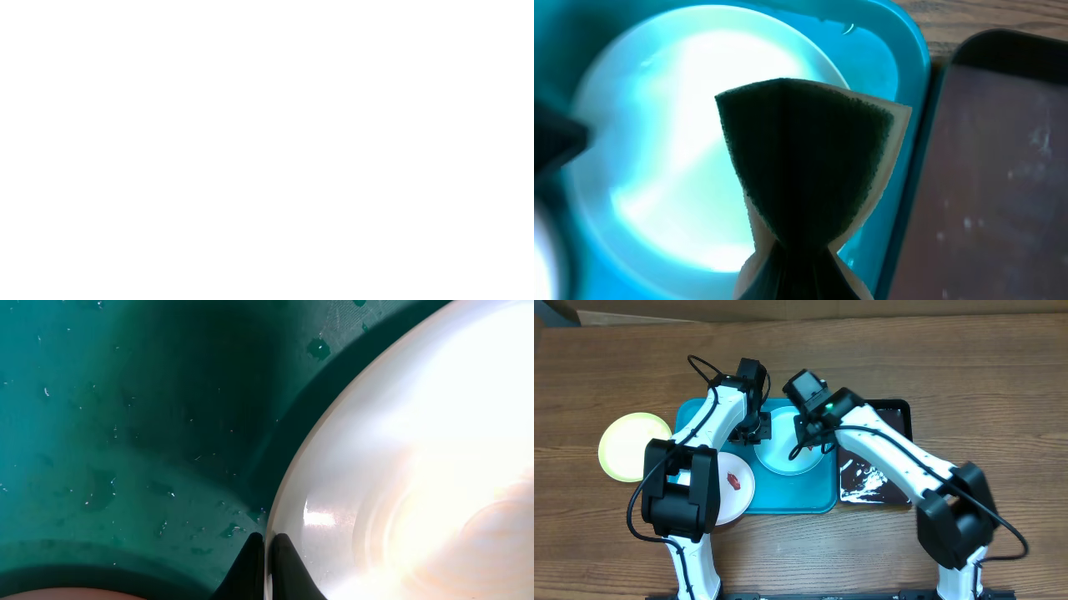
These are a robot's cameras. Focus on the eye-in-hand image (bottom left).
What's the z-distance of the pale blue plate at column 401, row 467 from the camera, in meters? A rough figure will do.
~0.10 meters.
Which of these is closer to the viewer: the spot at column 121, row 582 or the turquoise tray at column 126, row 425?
The turquoise tray at column 126, row 425.
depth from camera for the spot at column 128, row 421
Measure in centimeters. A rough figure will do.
~10 centimeters.
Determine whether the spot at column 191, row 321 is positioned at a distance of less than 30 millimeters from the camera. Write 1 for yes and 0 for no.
0
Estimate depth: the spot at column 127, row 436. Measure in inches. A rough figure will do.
~4 inches.
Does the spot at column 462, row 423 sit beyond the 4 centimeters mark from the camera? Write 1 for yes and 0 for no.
1
